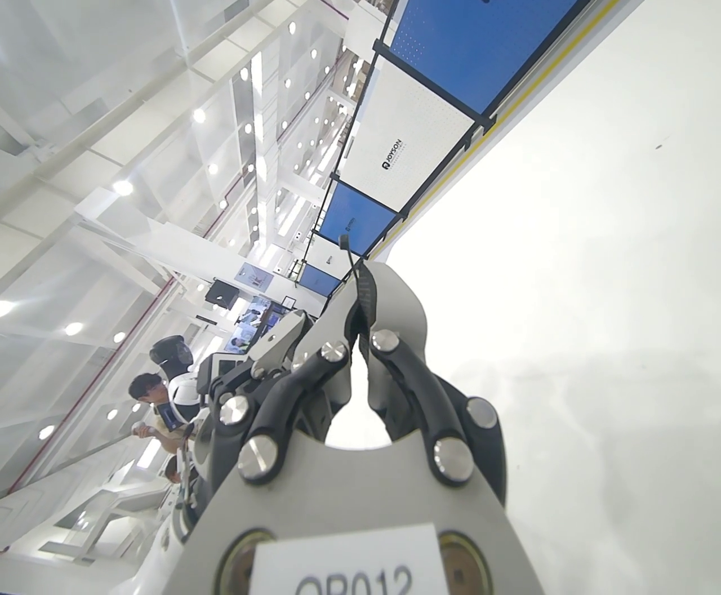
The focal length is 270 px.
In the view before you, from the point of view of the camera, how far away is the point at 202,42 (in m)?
4.086

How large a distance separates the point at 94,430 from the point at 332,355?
717.2cm

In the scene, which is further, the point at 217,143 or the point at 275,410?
the point at 217,143

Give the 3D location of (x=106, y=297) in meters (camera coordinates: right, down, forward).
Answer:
(-4.544, 0.241, 4.331)

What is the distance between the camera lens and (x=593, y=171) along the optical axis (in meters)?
0.220

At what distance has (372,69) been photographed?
6.802 ft

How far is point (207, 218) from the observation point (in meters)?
5.605

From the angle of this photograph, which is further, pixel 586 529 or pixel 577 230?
pixel 577 230

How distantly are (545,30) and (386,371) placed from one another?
8.026 feet

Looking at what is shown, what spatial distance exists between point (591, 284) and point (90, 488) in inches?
295.61

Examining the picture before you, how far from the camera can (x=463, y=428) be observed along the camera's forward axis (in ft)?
0.229

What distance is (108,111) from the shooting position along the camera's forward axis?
12.206ft

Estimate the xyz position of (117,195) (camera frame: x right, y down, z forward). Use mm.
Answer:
(-3658, -1295, 3651)

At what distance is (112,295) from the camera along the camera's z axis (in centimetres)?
442.1

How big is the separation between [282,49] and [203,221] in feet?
12.757

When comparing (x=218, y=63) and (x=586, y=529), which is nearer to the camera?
(x=586, y=529)

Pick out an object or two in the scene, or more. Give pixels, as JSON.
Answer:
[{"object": "black zip tie", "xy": [344, 244]}]

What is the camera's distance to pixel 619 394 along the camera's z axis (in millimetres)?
137
